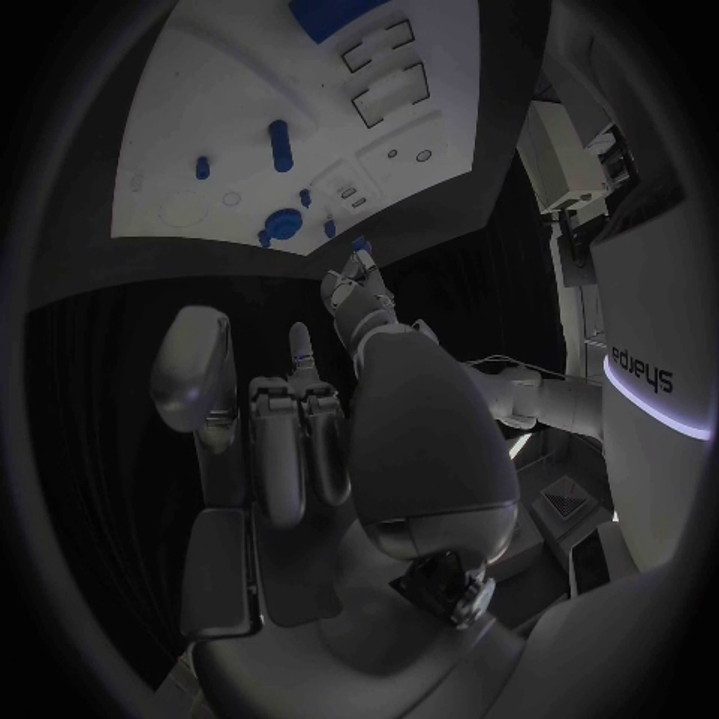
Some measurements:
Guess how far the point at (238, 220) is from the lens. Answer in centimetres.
24.0
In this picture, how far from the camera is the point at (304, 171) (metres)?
0.205
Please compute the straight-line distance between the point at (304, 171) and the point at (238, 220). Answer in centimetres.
11.6
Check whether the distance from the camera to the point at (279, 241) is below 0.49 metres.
Yes
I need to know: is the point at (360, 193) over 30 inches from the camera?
No
